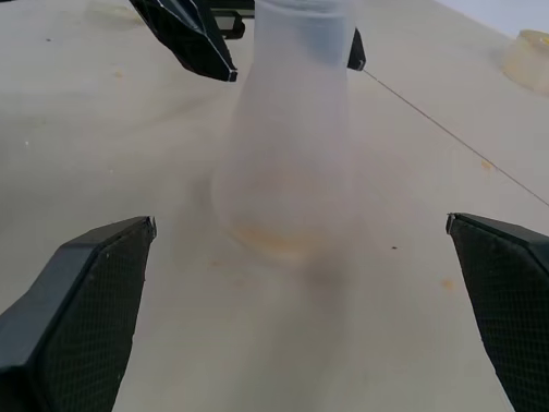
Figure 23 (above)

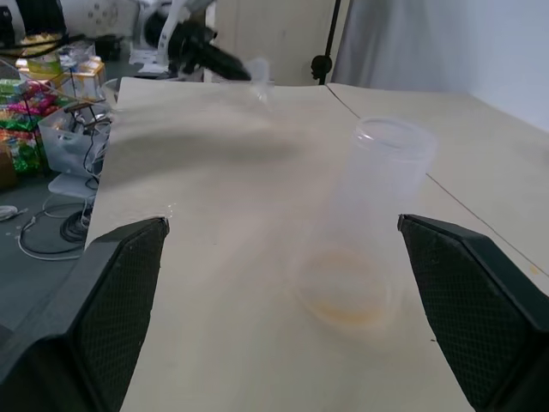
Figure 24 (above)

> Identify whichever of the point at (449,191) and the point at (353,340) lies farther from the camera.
the point at (449,191)
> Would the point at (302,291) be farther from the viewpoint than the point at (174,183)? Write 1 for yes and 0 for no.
0
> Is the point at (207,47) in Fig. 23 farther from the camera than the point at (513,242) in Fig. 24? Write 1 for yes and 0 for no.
0
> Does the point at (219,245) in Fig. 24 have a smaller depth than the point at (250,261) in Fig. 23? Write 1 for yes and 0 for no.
0
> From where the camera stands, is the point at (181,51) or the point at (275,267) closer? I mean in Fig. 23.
the point at (181,51)
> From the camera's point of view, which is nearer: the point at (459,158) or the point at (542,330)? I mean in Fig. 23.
the point at (542,330)
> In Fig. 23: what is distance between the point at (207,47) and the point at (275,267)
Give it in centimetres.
11.7 cm
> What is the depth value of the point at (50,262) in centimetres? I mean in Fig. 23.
7.1 cm
